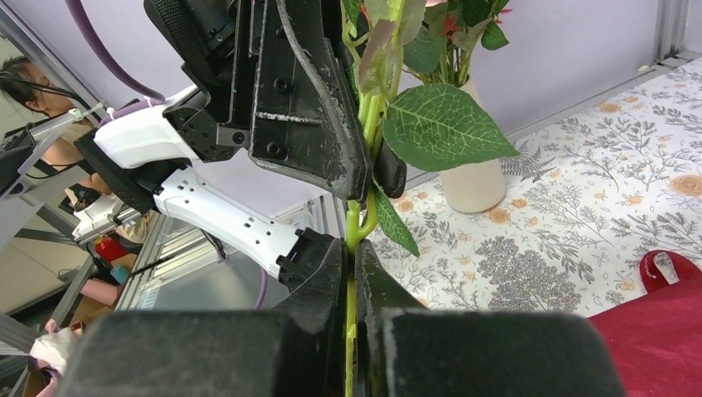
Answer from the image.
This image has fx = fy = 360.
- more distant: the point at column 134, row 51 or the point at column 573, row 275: The point at column 134, row 51
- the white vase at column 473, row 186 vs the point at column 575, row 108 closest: The white vase at column 473, row 186
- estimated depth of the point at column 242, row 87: 18.1 centimeters
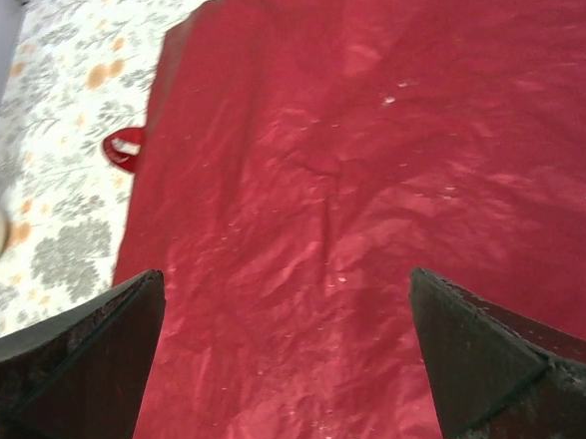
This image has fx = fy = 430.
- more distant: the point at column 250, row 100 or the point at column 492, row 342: The point at column 250, row 100
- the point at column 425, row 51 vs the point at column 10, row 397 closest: The point at column 10, row 397
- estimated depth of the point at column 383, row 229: 35.6 centimeters
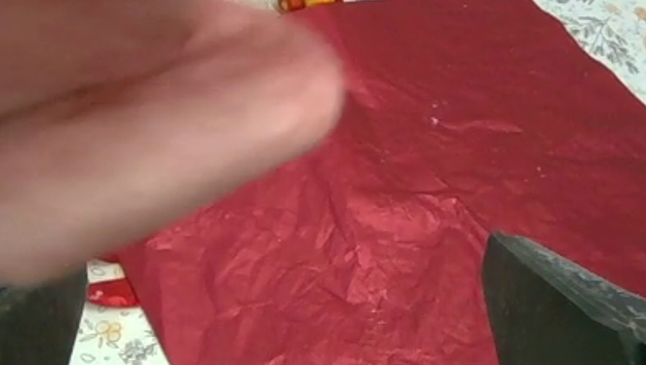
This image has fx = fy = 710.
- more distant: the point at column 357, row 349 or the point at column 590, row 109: The point at column 590, row 109
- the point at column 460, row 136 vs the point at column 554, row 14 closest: The point at column 460, row 136
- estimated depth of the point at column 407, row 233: 56.3 centimeters
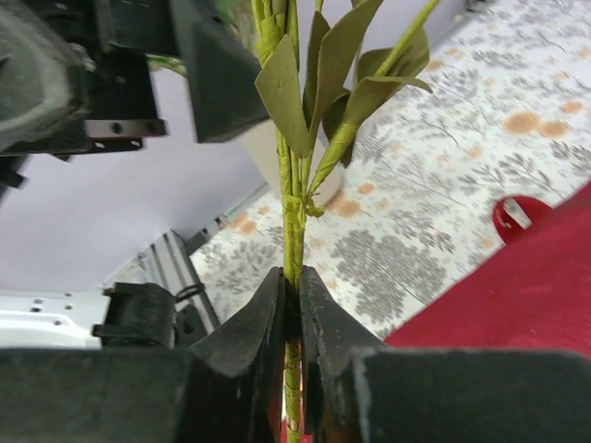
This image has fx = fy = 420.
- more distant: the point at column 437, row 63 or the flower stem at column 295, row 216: The point at column 437, row 63
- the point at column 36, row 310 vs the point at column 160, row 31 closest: The point at column 160, row 31
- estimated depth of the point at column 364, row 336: 8.2 centimeters
